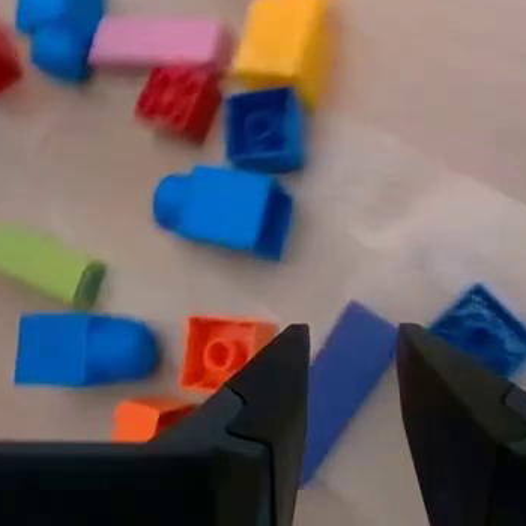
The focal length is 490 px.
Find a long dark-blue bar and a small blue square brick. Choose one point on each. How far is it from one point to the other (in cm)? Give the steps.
Long dark-blue bar: pixel (340, 379), depth ≈ 19.1 cm
Small blue square brick: pixel (486, 323), depth ≈ 17.3 cm
Gap across the image ≈ 5.6 cm
Depth gap = 19.1 - 17.3 = 1.8 cm
Distance = sqrt(gap across the image^2 + depth gap^2) = sqrt(5.6^2 + 1.8^2) = 5.9 cm
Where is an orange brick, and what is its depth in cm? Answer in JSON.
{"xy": [220, 350], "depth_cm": 20.5}
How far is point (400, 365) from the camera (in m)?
0.099
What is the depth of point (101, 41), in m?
0.258
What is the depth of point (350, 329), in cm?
19.3
